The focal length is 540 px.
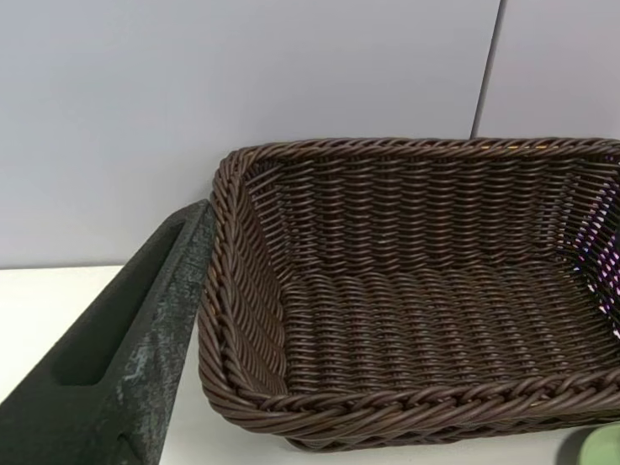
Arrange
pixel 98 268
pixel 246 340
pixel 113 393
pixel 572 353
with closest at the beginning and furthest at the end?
pixel 113 393 < pixel 246 340 < pixel 572 353 < pixel 98 268

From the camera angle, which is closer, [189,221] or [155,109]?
[189,221]

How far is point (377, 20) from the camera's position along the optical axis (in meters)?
0.313

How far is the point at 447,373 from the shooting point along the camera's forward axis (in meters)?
0.333

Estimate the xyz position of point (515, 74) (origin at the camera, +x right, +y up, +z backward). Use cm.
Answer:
(13.2, 10.1, -33.5)

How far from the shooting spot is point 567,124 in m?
0.359

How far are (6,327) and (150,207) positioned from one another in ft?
0.404

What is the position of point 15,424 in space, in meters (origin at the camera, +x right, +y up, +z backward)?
(-0.036, -0.024, -0.070)

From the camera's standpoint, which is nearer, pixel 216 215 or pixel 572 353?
pixel 216 215

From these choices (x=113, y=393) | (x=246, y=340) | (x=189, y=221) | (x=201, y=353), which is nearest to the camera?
(x=113, y=393)

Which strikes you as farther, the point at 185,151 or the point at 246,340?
the point at 185,151

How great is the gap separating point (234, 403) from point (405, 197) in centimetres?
19.9

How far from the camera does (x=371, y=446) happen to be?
1.006 ft

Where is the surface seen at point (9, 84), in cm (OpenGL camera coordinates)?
(-17.3, 8.6, -33.6)

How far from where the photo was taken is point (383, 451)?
12.20 inches

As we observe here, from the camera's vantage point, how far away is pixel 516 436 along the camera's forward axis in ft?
1.027

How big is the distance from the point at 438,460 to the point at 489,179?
0.187 metres

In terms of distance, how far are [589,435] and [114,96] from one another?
35.3 cm

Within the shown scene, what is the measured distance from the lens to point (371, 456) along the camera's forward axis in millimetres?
308

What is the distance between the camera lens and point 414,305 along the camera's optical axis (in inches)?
14.79

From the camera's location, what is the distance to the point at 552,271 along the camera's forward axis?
0.395 m

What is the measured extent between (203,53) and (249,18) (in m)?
0.035
